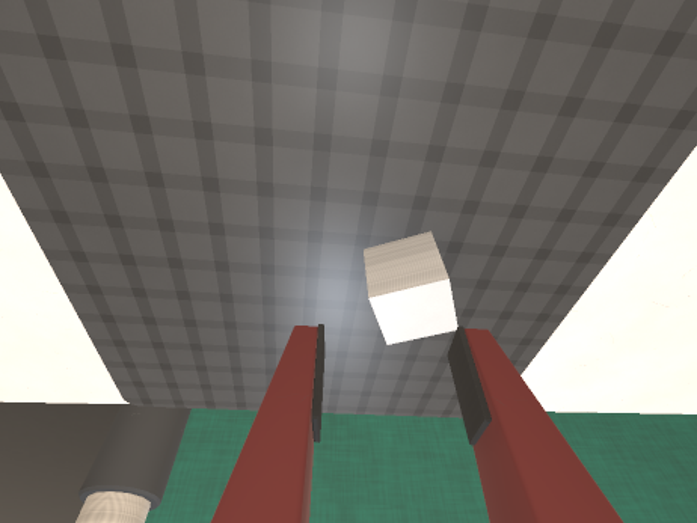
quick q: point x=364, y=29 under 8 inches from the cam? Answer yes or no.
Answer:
yes
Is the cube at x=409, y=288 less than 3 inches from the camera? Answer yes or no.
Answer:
no
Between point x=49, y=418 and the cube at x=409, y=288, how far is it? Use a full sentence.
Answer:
The direct distance between the cube at x=409, y=288 and point x=49, y=418 works out to 98.0 inches.
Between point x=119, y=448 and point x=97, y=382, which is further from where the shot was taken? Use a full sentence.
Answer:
Measured from the camera, the farther of point x=97, y=382 and point x=119, y=448 is point x=119, y=448.
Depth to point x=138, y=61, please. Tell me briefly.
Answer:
The distance from the camera to point x=138, y=61 is 5.5 inches.
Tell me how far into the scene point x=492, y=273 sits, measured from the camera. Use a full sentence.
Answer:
From the viewpoint of this photo, point x=492, y=273 is 8.7 inches away.
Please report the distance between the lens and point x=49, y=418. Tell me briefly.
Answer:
Judging by eye, point x=49, y=418 is 73.1 inches from the camera.
